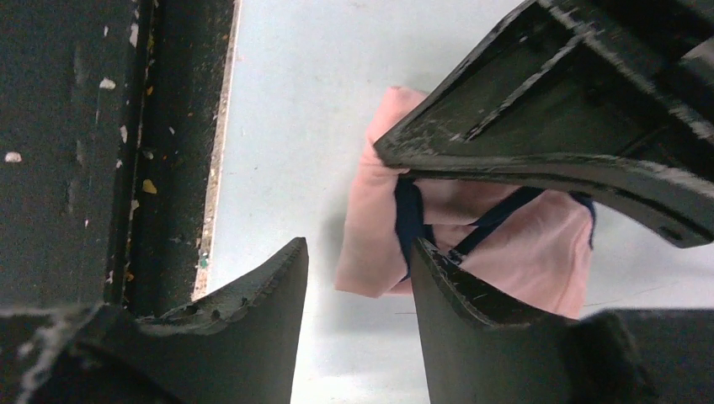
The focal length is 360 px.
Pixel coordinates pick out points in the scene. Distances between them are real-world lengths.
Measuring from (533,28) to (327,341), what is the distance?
0.530 feet

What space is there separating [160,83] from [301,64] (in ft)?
0.197

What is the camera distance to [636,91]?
112 mm

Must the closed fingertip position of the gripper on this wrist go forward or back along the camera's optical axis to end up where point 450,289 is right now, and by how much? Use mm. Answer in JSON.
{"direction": "back", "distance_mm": 59}

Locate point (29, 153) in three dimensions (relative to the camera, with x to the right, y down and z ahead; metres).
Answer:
(-0.113, -0.017, 0.123)

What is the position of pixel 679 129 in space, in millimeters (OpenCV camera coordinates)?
(96, -22, 107)

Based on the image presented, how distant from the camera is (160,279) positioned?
15.8 cm

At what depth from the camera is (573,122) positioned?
0.126 m

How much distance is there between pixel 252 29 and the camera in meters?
0.149

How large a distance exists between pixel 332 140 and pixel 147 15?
0.087 meters

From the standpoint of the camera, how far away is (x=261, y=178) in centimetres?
15.7

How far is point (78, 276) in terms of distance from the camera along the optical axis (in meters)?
0.132

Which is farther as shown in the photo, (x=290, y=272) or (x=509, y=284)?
(x=509, y=284)

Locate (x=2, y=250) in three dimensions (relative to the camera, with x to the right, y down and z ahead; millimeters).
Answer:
(-122, 16, 123)

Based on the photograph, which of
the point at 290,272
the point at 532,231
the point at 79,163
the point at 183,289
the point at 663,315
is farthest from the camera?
the point at 532,231

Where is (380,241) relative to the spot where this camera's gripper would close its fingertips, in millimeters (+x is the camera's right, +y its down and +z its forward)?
(10, 0, 9)

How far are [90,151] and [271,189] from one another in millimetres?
67

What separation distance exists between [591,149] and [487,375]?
0.097 m

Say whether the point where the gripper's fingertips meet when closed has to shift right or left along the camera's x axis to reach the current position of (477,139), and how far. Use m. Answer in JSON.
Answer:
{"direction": "right", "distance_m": 0.045}

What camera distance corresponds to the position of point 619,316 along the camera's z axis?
0.035 m

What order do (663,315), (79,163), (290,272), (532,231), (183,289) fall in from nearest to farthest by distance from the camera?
1. (663,315)
2. (290,272)
3. (79,163)
4. (183,289)
5. (532,231)

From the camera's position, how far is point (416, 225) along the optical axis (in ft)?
0.551

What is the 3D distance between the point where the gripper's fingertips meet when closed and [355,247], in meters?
0.010

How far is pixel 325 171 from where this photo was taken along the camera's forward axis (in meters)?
0.168

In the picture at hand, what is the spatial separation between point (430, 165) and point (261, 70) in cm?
8.1

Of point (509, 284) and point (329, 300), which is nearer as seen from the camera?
point (329, 300)

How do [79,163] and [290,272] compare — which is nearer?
[290,272]
